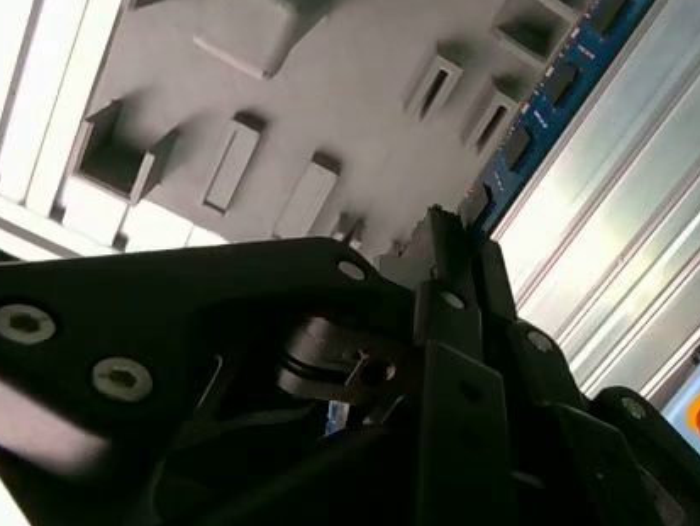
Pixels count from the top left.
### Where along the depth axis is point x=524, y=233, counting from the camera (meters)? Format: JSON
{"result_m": 0.405}

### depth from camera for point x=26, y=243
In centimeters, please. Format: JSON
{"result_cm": 43.6}

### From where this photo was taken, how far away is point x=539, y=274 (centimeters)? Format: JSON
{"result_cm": 41.7}

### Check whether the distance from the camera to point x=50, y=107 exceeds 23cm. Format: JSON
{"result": true}

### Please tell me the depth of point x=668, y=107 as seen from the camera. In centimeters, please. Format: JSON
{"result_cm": 36.6}

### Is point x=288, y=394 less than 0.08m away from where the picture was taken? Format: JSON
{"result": false}

